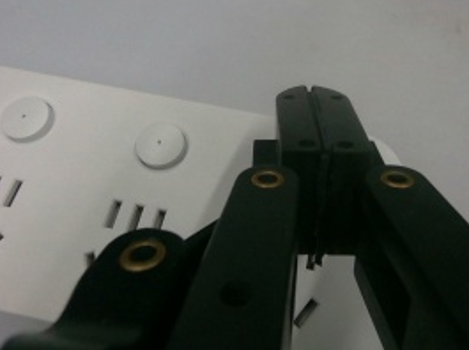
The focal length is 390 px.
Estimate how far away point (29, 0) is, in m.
0.177
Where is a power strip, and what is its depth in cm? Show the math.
Pixel: (55, 161)
Edge pixels: (47, 318), (91, 84)
Apparent size = sqrt((91 - 47)**2 + (318 - 84)**2) = 238 px
Physical size ~ 6.9 cm
Depth = focal length * physical size / apparent size = 390 * 6.9 / 238 = 11.3 cm
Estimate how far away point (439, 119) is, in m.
0.157
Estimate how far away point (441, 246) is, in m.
0.058
